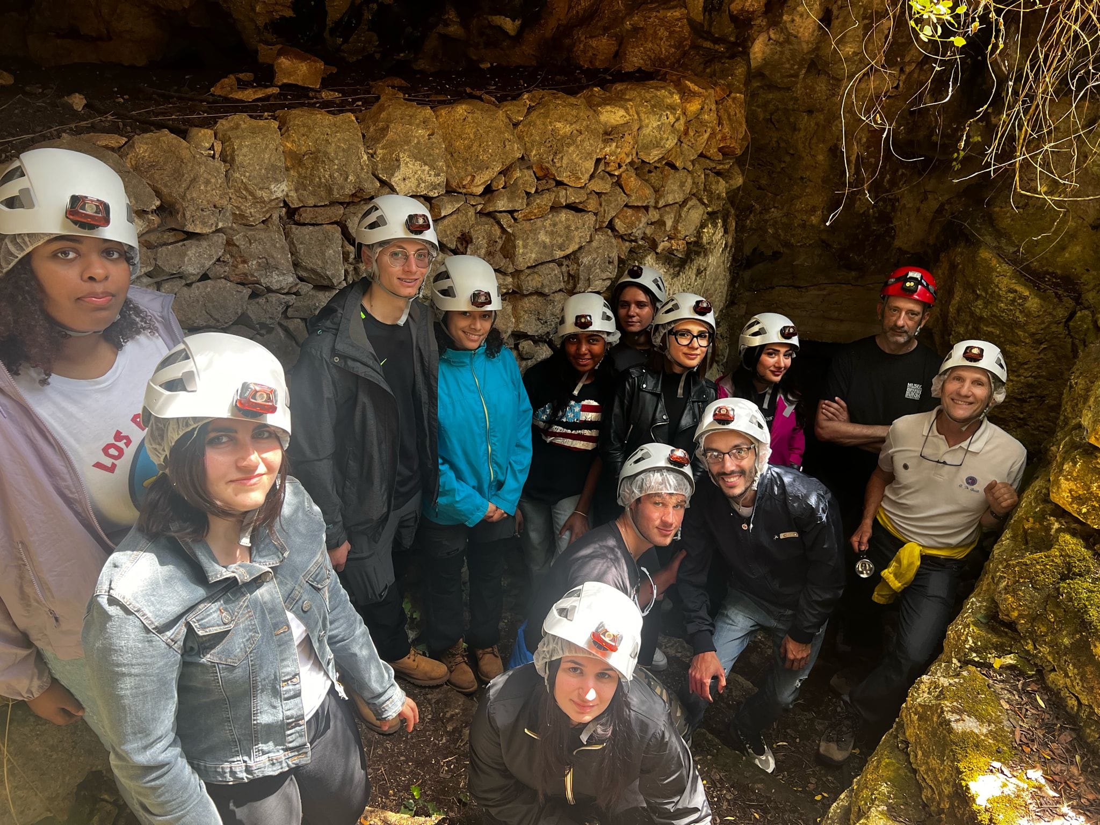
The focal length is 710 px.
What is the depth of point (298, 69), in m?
3.766
